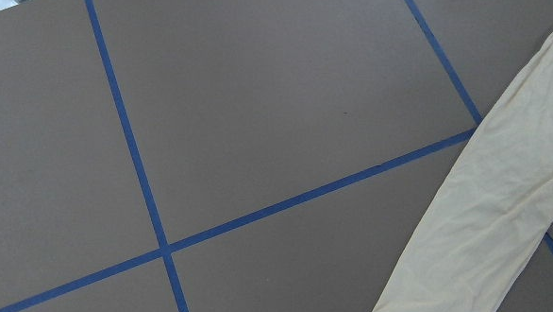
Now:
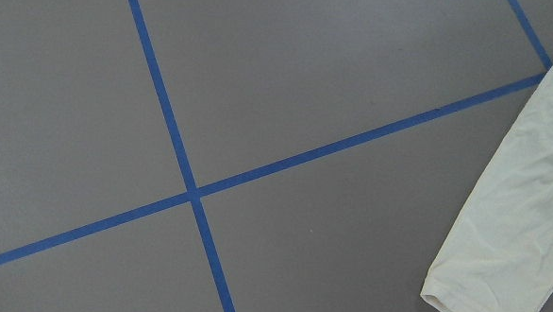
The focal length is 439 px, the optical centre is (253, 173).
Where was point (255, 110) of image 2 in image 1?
[218, 172]
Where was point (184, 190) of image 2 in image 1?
[157, 247]
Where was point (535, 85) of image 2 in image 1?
[466, 140]
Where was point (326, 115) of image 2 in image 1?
[280, 175]
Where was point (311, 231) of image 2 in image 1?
[268, 280]
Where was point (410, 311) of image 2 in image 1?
out of view
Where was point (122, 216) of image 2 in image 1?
[103, 272]
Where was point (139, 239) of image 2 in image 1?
[118, 292]
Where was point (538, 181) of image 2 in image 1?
[470, 228]
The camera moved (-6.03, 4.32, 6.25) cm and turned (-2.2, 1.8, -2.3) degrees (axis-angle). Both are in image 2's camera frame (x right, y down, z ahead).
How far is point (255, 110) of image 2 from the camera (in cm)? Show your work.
In image 1: (218, 172)
Lens distortion: small
With the camera's turn undone = (218, 172) rotated by (2.2, -1.8, 2.3) degrees = (204, 153)
Shift in x = 204 - 255 = -51 px
Pixels from centre = 204 - 253 = -49 px
Depth = (focal length * move right - pixels from centre * move ahead) / shift = (439 * (-6.03) - (-49) * 6.25) / (-51) = (-2647.17 - (-306.25)) / (-51) = -2340.92 / (-51) = 45.9 cm
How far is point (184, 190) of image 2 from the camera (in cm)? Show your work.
In image 1: (157, 247)
Lens distortion: small
With the camera's turn undone = (157, 247) rotated by (2.2, -1.8, 2.3) degrees = (140, 226)
Shift in x = 140 - 184 = -44 px
Pixels from centre = 140 - 253 = -113 px
Depth = (focal length * move right - pixels from centre * move ahead) / shift = (439 * (-6.03) - (-113) * 6.25) / (-44) = (-2647.17 - (-706.25)) / (-44) = -1940.92 / (-44) = 44.1 cm
